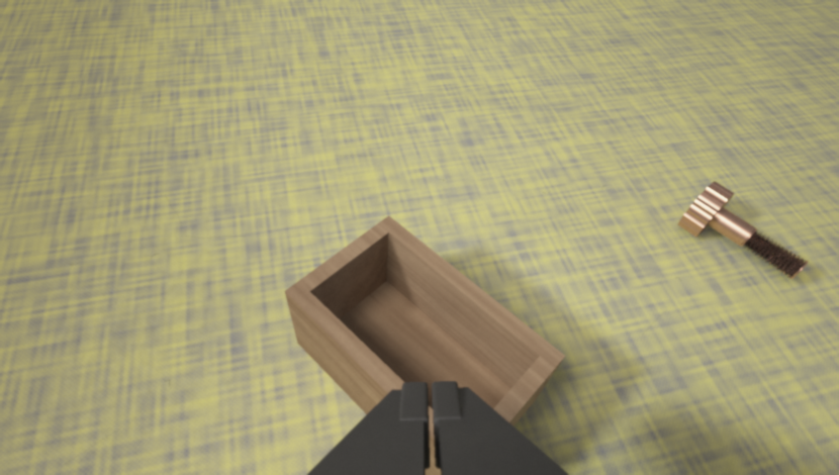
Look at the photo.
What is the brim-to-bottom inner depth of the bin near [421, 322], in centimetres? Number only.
4

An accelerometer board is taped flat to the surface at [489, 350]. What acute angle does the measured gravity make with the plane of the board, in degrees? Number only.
0

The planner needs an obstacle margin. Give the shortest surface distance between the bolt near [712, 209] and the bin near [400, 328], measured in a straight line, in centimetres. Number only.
13

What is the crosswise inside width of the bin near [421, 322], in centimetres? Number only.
4

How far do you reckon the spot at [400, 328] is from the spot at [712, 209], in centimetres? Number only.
17

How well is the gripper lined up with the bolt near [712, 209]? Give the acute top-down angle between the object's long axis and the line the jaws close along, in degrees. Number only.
49

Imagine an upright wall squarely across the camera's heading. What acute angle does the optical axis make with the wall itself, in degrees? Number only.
38

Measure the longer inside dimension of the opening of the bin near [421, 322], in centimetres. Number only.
8

